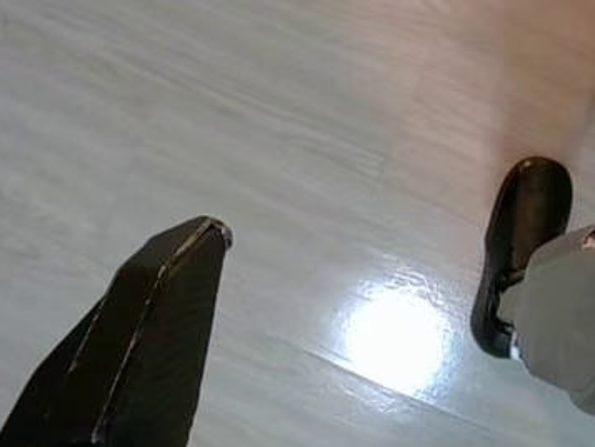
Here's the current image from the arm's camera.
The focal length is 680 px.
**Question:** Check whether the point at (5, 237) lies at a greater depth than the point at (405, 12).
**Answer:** yes

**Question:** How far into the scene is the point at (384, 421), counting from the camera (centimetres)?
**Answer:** 66.9 centimeters

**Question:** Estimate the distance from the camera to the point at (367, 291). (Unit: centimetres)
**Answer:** 65.3 centimeters

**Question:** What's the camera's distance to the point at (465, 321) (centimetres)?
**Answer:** 64.7 centimeters

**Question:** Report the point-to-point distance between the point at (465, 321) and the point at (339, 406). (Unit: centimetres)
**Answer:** 14.8 centimeters

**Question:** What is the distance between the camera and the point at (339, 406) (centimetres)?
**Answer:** 67.4 centimeters

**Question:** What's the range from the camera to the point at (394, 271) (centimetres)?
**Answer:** 64.3 centimeters

